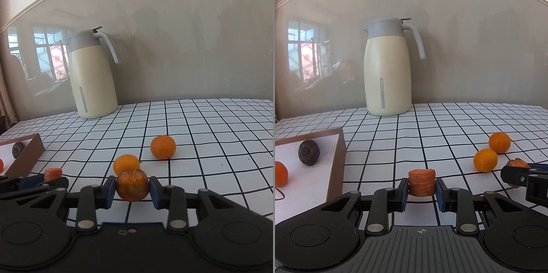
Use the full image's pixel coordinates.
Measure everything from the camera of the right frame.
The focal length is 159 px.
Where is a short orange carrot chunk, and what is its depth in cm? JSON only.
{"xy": [421, 181], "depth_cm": 13.4}
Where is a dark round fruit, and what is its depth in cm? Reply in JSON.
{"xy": [309, 153], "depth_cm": 21.3}
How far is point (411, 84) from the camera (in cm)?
51.0
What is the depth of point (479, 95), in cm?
54.7
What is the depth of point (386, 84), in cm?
37.0
